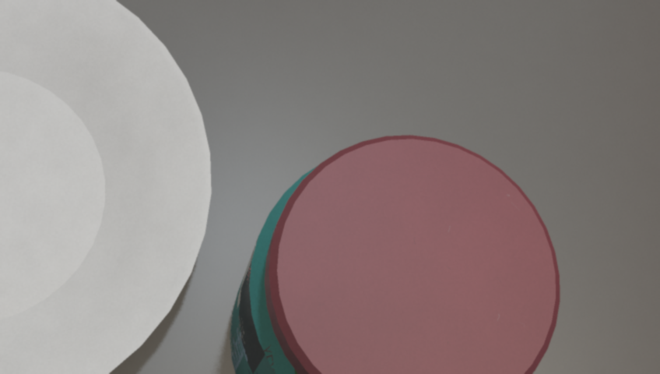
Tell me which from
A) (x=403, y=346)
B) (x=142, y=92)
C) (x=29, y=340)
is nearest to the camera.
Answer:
(x=403, y=346)

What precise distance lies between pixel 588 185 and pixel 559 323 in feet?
0.188

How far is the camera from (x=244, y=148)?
40.7cm

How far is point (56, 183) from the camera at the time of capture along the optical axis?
1.269ft

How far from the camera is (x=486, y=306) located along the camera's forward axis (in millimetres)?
298

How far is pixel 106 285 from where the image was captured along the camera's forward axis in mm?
372

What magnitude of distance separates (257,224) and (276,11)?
0.286ft

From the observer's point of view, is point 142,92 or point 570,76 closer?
point 142,92

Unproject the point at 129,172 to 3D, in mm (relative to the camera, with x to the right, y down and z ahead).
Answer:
(-71, -5, 388)

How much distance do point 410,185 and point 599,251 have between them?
13.9cm

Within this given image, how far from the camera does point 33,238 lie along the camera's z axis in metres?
0.379

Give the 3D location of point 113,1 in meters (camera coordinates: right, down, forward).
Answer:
(-0.078, -0.066, 0.392)

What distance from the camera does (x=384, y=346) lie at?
0.290 meters

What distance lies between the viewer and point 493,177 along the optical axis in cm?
31.1

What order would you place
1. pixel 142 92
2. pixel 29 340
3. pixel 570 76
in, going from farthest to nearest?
pixel 570 76 > pixel 142 92 > pixel 29 340

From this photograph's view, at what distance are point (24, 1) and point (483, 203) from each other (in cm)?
18.9

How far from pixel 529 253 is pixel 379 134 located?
124 mm

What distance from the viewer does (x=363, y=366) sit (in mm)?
288

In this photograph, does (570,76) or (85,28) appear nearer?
(85,28)

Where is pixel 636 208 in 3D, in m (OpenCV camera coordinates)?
(0.119, 0.008, 0.425)

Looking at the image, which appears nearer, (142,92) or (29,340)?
(29,340)

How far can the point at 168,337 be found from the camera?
1.246 ft

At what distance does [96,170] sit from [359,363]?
0.483ft
